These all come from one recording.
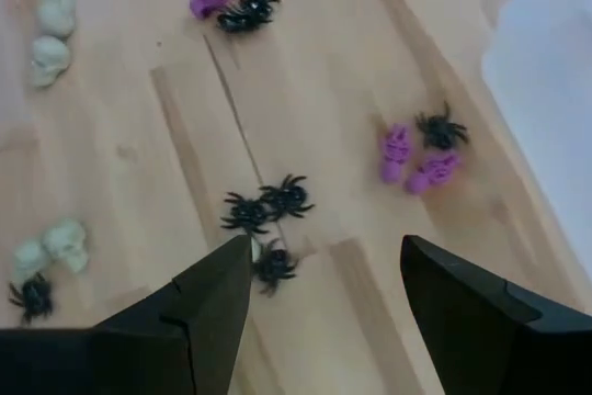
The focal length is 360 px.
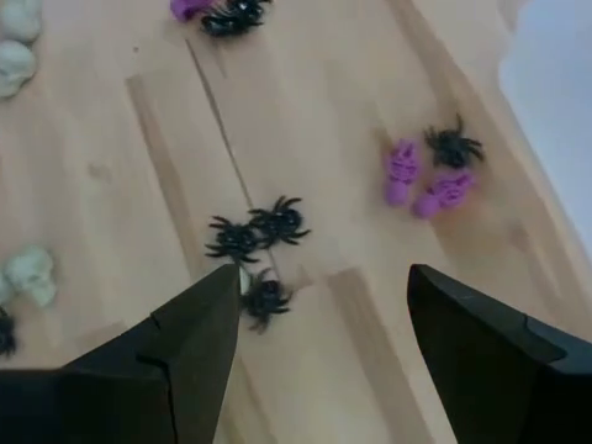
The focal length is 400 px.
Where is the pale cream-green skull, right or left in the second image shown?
Left
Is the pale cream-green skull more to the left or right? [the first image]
Left
